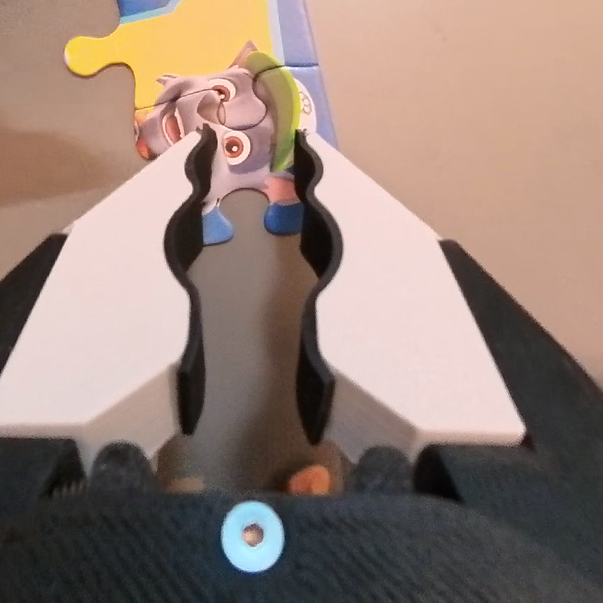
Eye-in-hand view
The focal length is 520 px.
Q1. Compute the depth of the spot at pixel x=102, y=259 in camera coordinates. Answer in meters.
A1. about 0.09 meters

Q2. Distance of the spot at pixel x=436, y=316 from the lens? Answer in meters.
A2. about 0.08 meters

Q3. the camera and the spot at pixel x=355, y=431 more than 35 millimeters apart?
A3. yes

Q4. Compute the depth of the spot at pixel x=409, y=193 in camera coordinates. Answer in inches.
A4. about 6 inches

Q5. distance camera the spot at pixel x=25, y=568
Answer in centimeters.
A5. about 5 centimeters

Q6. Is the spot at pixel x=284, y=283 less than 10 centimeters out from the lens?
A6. no

